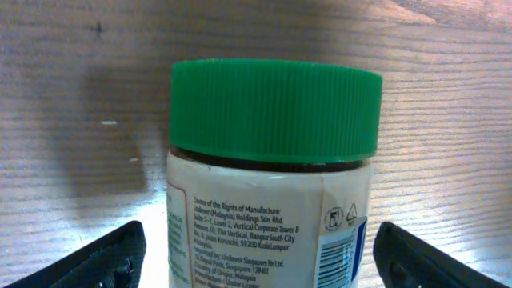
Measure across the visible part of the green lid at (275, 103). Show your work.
Actual span ≈ 2.1 cm
Endpoints: (271, 161), (278, 61)
Span in the image = sqrt((278 - 271)^2 + (161 - 61)^2) = 100 px
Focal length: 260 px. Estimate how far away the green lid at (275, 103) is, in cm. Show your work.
Distance from the camera = focal length * actual span / span in the image = 260 * 2.1 / 100 = 5.5 cm
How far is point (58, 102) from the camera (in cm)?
9.7
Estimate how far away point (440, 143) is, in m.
0.154
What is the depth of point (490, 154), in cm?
16.8
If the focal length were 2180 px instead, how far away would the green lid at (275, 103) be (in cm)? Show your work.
Distance from the camera = focal length * actual span / span in the image = 2180 * 2.1 / 100 = 45.8 cm
